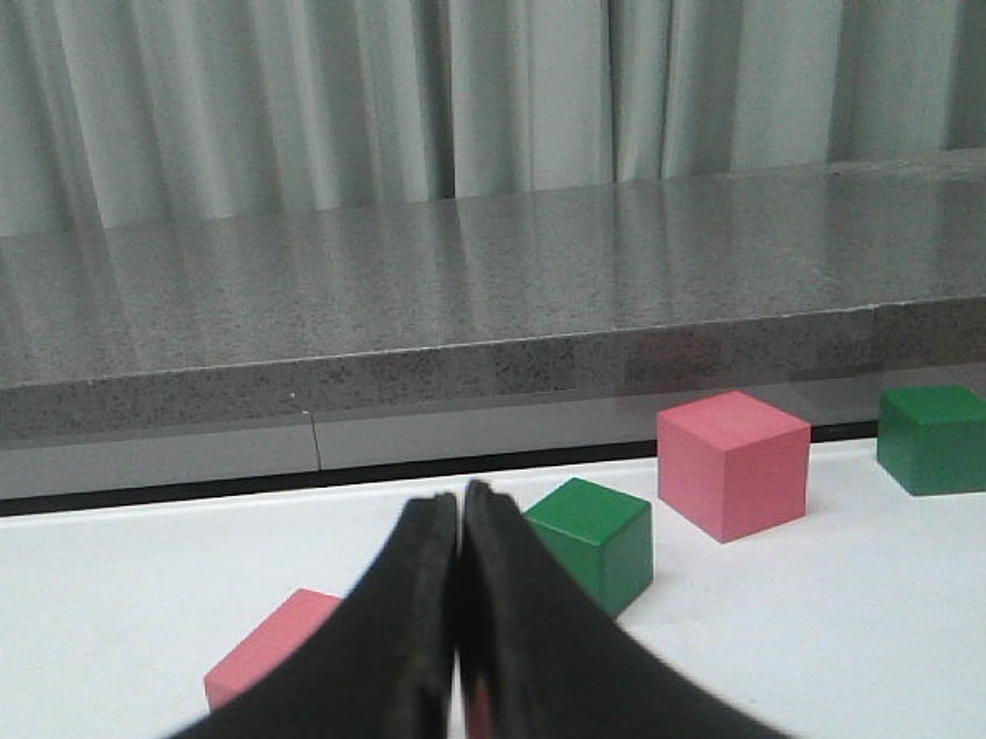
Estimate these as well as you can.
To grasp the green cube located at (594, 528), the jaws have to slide right.
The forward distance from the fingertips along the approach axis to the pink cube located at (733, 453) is 11.7 in.
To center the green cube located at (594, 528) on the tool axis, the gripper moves 2.8 in right and 5.6 in down.
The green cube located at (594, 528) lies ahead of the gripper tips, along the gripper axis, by 9.6 in.
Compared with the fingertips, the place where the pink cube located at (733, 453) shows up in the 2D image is higher.
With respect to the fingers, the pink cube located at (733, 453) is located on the right.
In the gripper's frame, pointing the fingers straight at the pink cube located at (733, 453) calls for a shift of 6.0 in right and 5.1 in down.
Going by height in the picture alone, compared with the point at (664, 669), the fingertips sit higher.
